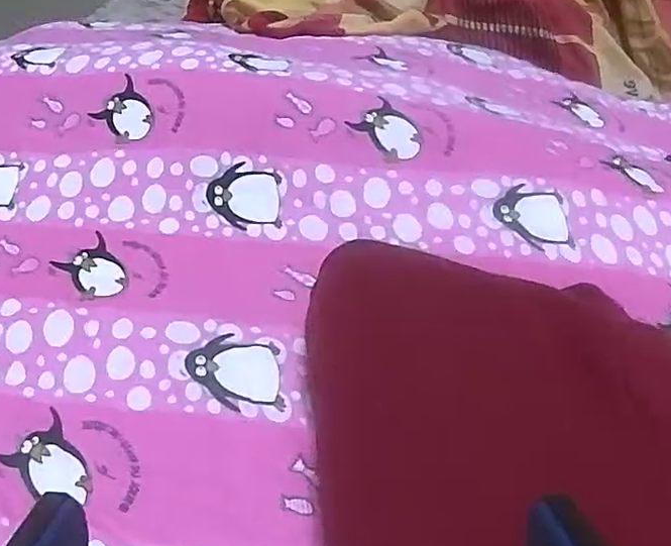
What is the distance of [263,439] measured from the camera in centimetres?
28.6

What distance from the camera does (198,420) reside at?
0.955ft

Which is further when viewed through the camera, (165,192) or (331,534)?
(165,192)

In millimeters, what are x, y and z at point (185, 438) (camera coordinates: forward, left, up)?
(282, 72, -78)

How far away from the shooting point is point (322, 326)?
0.896 feet

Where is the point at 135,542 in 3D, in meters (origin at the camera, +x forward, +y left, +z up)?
(0.237, 0.085, -0.114)

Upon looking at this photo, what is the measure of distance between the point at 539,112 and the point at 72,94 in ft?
1.298

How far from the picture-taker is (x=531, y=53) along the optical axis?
824 mm

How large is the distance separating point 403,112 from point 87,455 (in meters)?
0.314

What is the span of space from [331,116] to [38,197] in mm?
216

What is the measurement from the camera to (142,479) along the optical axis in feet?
0.857

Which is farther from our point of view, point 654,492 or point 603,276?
point 603,276

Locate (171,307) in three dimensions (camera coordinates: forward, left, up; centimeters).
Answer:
(35.1, 9.5, -1.9)

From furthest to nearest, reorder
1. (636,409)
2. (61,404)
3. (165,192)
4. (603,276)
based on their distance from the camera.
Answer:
(165,192)
(603,276)
(61,404)
(636,409)

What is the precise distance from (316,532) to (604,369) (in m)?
0.147

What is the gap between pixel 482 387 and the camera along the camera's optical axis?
0.242 meters

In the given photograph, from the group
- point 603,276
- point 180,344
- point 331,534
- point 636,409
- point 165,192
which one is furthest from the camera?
point 165,192

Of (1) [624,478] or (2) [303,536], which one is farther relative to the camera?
(2) [303,536]

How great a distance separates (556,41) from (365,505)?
2.661 ft

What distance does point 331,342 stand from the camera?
26.4 cm

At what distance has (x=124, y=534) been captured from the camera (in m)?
0.239

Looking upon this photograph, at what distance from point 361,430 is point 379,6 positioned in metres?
0.566

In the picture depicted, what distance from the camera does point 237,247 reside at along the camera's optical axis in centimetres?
39.2
